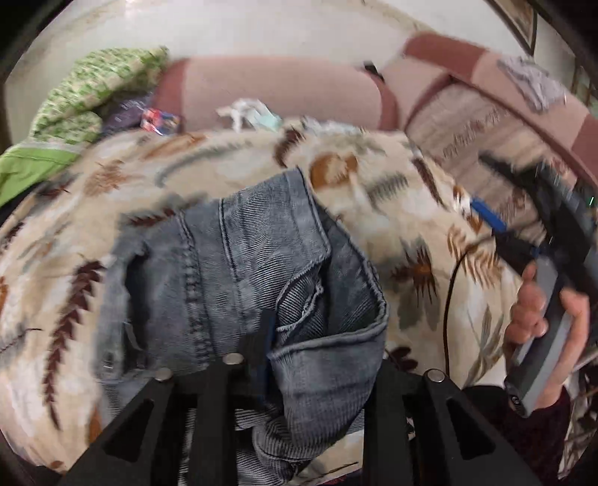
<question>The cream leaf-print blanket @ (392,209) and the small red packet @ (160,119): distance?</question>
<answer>61.0 cm.</answer>
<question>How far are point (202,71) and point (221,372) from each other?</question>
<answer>70.3 cm.</answer>
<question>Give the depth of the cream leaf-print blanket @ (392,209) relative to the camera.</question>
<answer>38.0 cm.</answer>
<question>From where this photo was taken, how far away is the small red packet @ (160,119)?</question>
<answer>44.9 cm.</answer>
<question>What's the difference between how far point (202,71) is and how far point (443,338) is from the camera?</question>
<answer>20.8 cm.</answer>
